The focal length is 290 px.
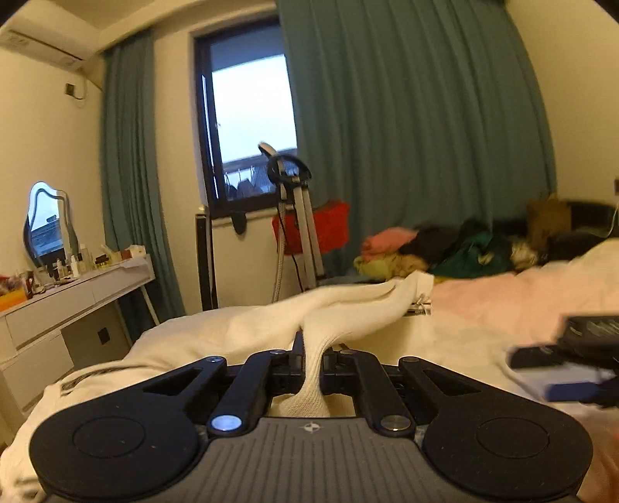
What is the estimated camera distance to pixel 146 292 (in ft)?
5.196

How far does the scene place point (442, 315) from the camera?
48.9 cm

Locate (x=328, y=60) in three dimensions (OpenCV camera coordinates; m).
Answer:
(0.091, -1.250, 1.409)

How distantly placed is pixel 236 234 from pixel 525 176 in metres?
1.993

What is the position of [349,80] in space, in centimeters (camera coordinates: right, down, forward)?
(21.3, -111.4, 143.6)

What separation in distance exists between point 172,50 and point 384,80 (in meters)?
1.529

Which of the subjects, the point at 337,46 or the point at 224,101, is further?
the point at 224,101

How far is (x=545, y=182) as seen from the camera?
1.501 meters

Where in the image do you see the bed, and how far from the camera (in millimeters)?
(503, 302), 476 millimeters

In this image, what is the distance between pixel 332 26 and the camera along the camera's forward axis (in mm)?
1349

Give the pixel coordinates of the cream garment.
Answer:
[348, 310]

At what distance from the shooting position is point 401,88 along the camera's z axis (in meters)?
1.449

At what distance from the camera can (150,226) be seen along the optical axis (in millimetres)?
1658

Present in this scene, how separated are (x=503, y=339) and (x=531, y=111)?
2064 mm

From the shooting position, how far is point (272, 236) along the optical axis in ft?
5.711

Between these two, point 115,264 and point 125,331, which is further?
point 125,331

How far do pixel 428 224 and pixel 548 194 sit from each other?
1064 millimetres

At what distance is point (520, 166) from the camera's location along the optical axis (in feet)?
4.889

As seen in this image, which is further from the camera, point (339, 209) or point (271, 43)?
point (271, 43)
